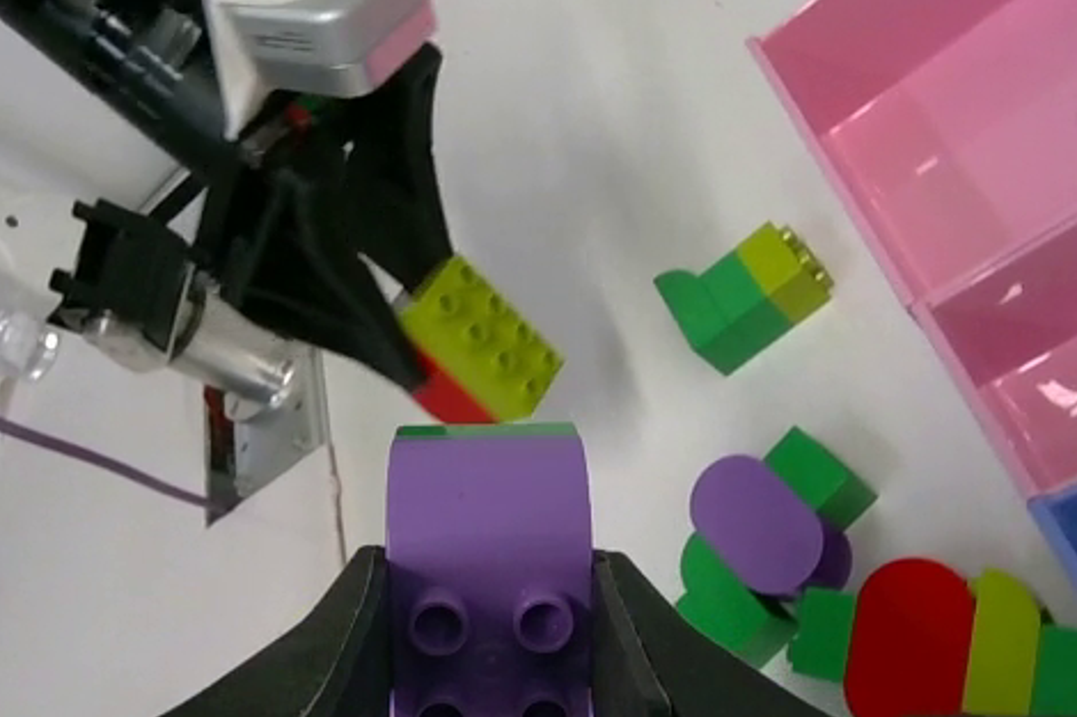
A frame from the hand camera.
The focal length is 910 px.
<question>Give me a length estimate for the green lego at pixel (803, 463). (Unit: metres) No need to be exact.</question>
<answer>0.04</answer>
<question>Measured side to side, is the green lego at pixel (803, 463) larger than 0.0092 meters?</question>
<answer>Yes.</answer>
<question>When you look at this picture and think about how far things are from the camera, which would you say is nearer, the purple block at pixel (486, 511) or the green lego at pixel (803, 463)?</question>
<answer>purple block</answer>
